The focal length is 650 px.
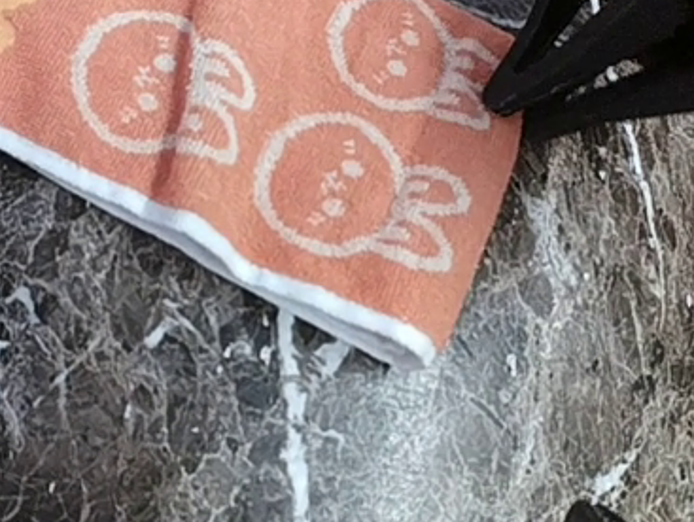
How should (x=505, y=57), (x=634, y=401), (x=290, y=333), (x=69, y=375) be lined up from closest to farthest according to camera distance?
(x=69, y=375) → (x=290, y=333) → (x=505, y=57) → (x=634, y=401)

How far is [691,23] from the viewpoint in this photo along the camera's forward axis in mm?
184

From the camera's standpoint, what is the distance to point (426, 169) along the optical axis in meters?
0.209

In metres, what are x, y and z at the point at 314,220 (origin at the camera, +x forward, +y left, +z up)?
(0.199, 0.010, 0.012)

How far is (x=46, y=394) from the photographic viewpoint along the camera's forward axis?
0.169 metres

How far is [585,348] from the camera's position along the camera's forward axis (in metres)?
0.239

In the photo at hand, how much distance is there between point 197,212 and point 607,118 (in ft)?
0.465

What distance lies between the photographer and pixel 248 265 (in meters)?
0.187

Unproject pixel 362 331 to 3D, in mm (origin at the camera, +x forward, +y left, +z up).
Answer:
(188, -4, -21)

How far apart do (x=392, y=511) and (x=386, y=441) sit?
2.3 cm

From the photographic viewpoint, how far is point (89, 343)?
0.177 meters

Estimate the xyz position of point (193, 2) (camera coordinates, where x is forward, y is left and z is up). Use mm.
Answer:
(198, 50, 85)

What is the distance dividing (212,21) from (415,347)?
4.70 inches

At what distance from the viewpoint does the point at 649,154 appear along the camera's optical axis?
0.277m

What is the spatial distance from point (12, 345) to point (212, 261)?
0.064 m

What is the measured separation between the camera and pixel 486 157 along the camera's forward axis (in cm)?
21.7

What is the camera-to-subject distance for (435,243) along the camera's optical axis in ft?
0.648

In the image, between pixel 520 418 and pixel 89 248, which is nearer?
pixel 89 248

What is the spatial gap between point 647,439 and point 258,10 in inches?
8.71

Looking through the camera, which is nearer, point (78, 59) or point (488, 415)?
point (78, 59)

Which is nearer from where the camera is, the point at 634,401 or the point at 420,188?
the point at 420,188

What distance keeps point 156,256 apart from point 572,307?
15.4cm

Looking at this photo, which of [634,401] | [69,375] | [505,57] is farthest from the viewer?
[634,401]
